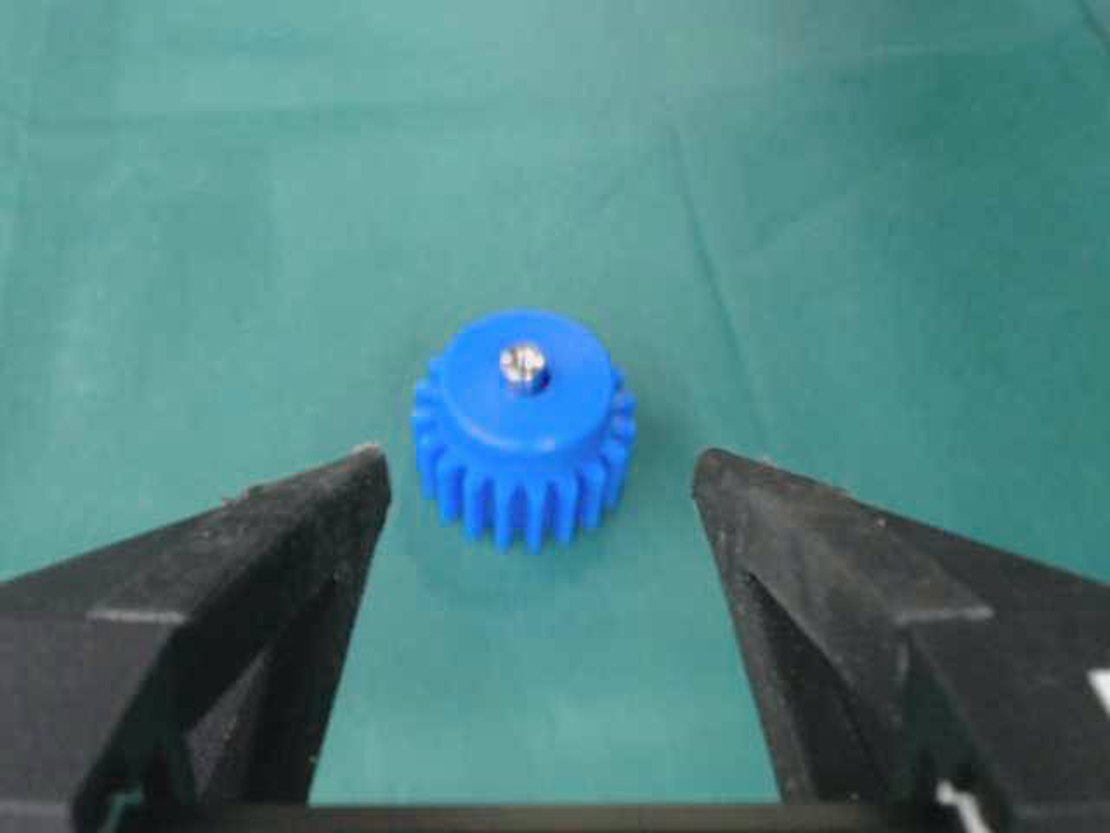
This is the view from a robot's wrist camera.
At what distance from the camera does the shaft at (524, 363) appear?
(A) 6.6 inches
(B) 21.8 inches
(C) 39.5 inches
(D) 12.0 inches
(D) 12.0 inches
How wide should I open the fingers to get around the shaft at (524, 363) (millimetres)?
13 millimetres
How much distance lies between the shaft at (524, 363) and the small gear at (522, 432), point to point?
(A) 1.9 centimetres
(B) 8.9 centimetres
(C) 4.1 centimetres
(A) 1.9 centimetres
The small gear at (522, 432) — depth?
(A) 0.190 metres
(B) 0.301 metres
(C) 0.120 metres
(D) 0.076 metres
(B) 0.301 metres
